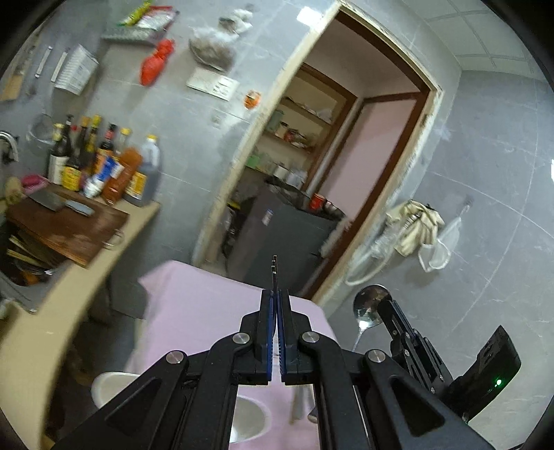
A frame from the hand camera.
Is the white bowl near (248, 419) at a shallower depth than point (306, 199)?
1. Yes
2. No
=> 1.
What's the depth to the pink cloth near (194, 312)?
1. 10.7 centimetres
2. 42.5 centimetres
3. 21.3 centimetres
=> 2.
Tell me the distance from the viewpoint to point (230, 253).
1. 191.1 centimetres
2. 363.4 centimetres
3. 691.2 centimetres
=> 1.
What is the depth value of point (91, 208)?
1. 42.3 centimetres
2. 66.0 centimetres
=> 1.
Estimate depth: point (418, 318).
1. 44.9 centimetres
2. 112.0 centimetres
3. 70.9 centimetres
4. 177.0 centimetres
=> 3.
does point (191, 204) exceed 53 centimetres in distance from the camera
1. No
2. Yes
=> 2.
